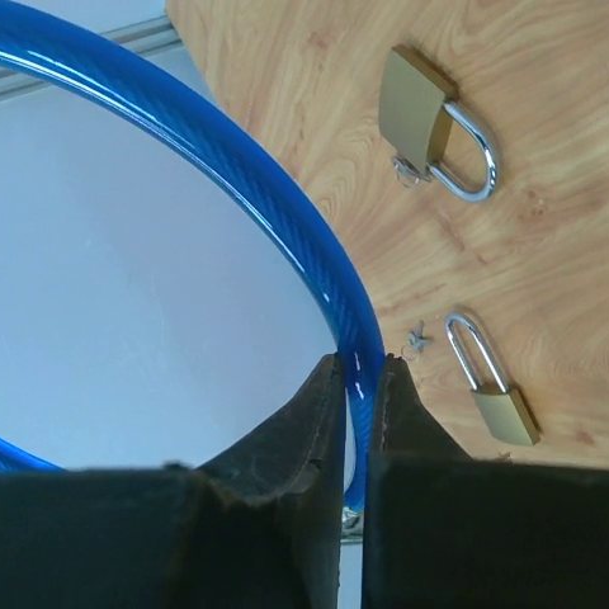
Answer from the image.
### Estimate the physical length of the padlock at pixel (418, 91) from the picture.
Approx. 9.9cm

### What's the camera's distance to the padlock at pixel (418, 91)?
Approx. 32.3cm

